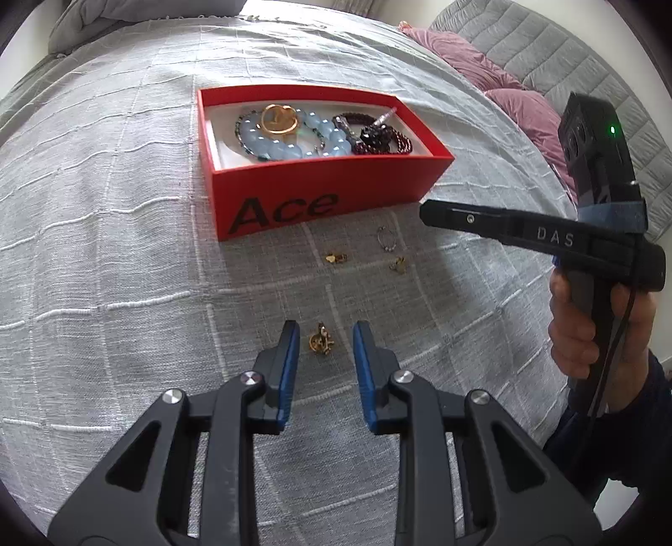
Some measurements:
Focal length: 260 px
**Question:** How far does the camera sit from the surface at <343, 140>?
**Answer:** Approximately 160 mm

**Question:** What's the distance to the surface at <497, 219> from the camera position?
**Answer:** Approximately 114 mm

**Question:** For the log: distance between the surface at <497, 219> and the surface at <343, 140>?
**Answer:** Approximately 109 mm

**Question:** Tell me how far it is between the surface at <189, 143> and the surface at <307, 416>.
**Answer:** Approximately 216 mm

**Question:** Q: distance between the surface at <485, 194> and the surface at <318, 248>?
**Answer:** Approximately 247 mm

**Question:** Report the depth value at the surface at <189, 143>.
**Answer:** Approximately 176 mm

